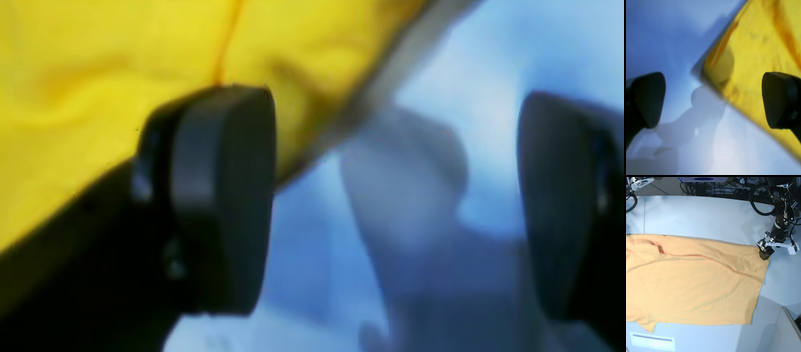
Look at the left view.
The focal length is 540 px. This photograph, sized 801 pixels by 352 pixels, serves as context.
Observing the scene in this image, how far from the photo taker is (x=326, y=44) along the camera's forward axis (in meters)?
0.131

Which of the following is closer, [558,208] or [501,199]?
[558,208]

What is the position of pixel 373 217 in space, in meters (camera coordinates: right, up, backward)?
(0.017, -0.011, -0.145)

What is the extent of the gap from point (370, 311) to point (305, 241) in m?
0.028

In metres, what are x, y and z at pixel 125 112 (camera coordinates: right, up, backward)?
(-0.050, 0.018, -0.158)

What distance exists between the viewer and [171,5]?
5.64 inches

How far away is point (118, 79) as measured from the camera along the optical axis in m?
0.156

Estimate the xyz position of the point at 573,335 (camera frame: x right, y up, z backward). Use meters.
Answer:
(0.063, -0.039, -0.123)

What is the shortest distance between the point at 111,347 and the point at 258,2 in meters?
0.084

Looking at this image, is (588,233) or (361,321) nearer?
(588,233)

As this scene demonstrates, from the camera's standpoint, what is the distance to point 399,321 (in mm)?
148

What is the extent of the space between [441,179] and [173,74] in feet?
0.246

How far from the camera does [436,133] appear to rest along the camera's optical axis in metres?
0.131

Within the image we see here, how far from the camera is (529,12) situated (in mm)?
115

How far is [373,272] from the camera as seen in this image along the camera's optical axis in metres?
0.149

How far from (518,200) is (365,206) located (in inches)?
1.63

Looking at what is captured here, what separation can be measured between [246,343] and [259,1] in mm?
108

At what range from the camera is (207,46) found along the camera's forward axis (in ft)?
0.462

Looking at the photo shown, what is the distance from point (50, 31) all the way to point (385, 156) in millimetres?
101

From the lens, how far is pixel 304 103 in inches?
5.50

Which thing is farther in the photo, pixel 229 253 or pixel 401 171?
pixel 401 171
